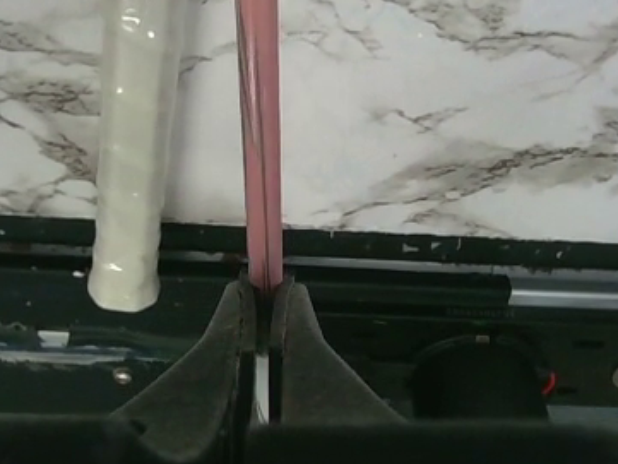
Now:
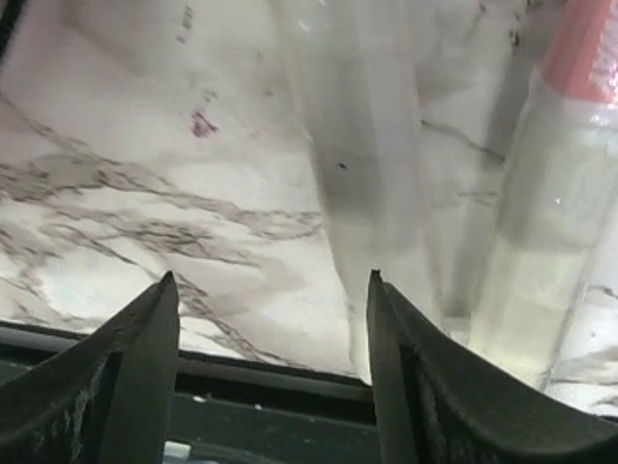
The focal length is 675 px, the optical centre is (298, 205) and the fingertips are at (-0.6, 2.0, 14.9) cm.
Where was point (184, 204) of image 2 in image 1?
[67, 61]
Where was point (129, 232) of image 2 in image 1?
[17, 94]
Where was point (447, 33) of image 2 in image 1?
out of view
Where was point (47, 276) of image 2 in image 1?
out of view
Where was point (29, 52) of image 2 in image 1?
out of view
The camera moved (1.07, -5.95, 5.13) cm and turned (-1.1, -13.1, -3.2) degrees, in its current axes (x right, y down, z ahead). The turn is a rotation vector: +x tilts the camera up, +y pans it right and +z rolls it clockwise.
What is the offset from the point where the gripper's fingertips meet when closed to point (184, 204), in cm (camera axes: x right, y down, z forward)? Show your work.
In image 1: (67, 61)
Lens distortion: small
With the camera's turn undone = (67, 61) rotated by (1.1, 13.1, 3.2) degrees = (237, 47)
Shift in y = 47 - 204 = -157 px
Pixels from centre = 47 - 205 = -158 px
Depth = (focal length × move down - pixels from centre × move ahead) / shift = (675 × (-5.95) - (-158) × 5.13) / (-157) = (-4016.25 - (-810.54)) / (-157) = -3205.71 / (-157) = 20.4 cm
Right of the camera = (x - centre x) × depth / focal length = (184 - 298) × 20.4 / 675 = -3.4 cm
Down from the camera = (y - centre y) × depth / focal length = (204 - 205) × 20.4 / 675 = 0.0 cm
From the fingertips = (right, down, depth) - fingertips = (-3.4, 0.0, 20.4) - (-0.6, 2.0, 14.9) = (-2.8, -2.0, 5.5) cm
Is that point where the fingertips would close? no
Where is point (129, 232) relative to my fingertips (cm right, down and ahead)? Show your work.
In image 1: (17, 94)
Lens distortion: small
With the camera's turn undone = (17, 94) rotated by (1.1, 13.1, 3.2) degrees = (191, 78)
Shift in y = 78 - 232 = -154 px
Pixels from centre = 78 - 205 = -127 px
Depth = (focal length × move down - pixels from centre × move ahead) / shift = (675 × (-5.95) - (-127) × 5.13) / (-154) = (-4016.25 - (-651.51)) / (-154) = -3364.74 / (-154) = 21.8 cm
Right of the camera = (x - centre x) × depth / focal length = (129 - 298) × 21.8 / 675 = -5.5 cm
Down from the camera = (y - centre y) × depth / focal length = (232 - 205) × 21.8 / 675 = 0.9 cm
From the fingertips = (right, down, depth) - fingertips = (-5.5, 0.9, 21.8) - (-0.6, 2.0, 14.9) = (-4.9, -1.1, 6.9) cm
Is that point where the fingertips would close? no
